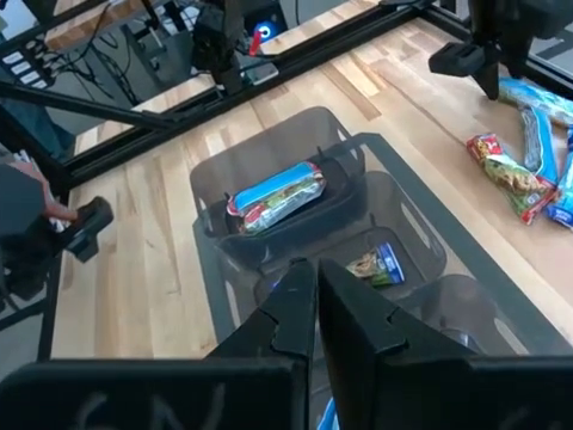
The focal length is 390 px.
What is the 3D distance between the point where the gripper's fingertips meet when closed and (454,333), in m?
0.291

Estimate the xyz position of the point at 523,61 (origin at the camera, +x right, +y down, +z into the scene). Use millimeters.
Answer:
(300, -194, 488)

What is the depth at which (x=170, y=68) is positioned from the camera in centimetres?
264.3

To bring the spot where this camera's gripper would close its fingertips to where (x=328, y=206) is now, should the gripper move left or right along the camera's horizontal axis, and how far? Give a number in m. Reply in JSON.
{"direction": "right", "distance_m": 0.035}

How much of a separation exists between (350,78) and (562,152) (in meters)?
0.340

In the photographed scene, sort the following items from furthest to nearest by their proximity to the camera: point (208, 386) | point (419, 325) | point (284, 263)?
point (284, 263) → point (419, 325) → point (208, 386)

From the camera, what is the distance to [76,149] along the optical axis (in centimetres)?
80.0

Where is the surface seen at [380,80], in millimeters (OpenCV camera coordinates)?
(150, -216, 623)

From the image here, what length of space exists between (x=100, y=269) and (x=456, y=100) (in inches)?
21.88

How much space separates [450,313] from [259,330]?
317 mm

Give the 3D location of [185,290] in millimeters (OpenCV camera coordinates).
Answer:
(-126, 94, 485)

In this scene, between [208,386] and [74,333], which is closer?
[208,386]

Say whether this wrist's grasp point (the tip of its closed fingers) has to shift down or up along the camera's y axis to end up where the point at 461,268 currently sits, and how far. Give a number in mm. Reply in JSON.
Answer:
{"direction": "down", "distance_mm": 35}

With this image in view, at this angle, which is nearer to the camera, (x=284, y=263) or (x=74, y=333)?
(x=284, y=263)

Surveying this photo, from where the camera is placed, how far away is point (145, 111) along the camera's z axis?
68.0 centimetres

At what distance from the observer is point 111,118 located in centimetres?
65.8

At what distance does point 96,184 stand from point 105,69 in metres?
1.104

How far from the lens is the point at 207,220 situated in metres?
0.474

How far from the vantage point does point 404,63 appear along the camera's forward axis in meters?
0.631

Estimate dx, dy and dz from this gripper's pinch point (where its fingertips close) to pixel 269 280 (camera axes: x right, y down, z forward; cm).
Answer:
(-3.0, 5.7, 33.9)

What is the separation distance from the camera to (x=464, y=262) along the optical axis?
39.2 cm

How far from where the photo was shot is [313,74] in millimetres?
697

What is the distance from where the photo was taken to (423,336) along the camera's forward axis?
6.5cm

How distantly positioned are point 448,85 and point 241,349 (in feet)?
1.957

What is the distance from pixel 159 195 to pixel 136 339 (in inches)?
9.56

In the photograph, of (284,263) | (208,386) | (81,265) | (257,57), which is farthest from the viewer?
(257,57)

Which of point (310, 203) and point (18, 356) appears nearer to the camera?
point (310, 203)
